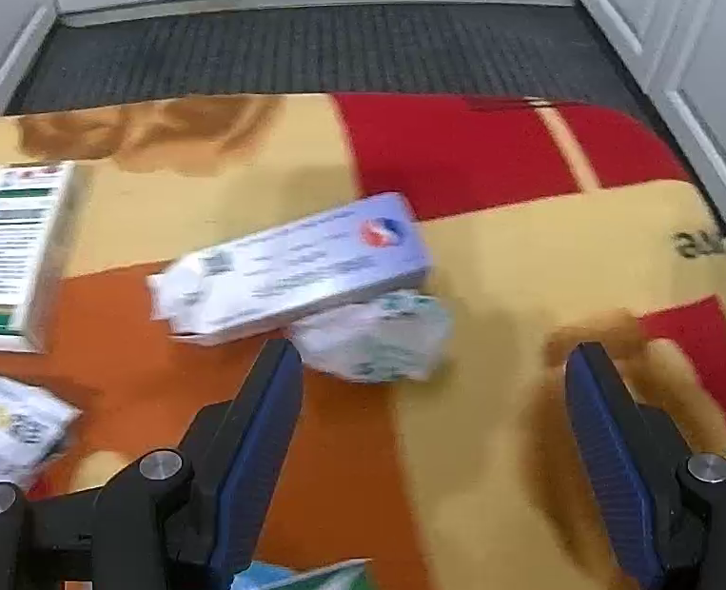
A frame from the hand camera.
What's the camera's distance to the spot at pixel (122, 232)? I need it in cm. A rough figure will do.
Roughly 29 cm.
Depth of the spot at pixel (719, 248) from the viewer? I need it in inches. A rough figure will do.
Roughly 12 in.
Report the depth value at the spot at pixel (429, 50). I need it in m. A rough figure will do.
Roughly 1.25 m.
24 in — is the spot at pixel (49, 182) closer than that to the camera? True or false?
True.
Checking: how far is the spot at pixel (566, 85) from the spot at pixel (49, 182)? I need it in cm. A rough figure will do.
Roughly 118 cm.
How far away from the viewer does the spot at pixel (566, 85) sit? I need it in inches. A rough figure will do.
Roughly 47 in.
